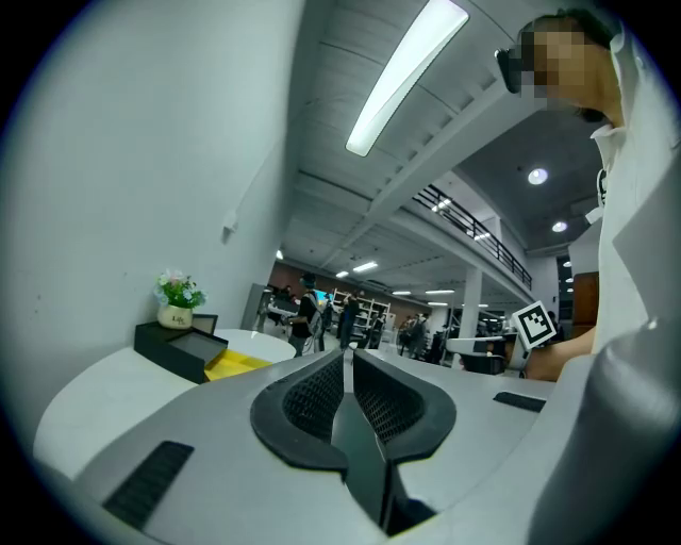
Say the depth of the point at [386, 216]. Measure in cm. Roughly 212.6 cm.
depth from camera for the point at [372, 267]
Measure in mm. 4315 mm from the camera.
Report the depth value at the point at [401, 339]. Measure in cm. Around 348.6 cm.
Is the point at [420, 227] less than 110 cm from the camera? no
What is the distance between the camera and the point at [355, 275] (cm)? Somewhere near 460.5 cm.
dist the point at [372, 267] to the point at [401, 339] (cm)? 195.9 cm or so.
